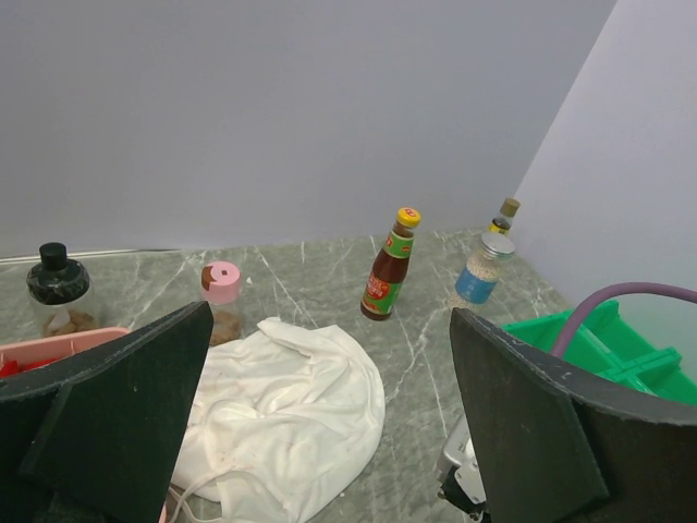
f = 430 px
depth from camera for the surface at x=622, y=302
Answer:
31 inches.
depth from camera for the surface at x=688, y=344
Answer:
27 inches.
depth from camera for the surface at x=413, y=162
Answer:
32 inches.
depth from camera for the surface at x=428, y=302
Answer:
30 inches.
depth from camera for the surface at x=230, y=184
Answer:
27 inches.
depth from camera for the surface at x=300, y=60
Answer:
24 inches.
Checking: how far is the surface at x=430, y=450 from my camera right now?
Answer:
21 inches.
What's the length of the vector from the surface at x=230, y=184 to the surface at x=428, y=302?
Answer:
15 inches.
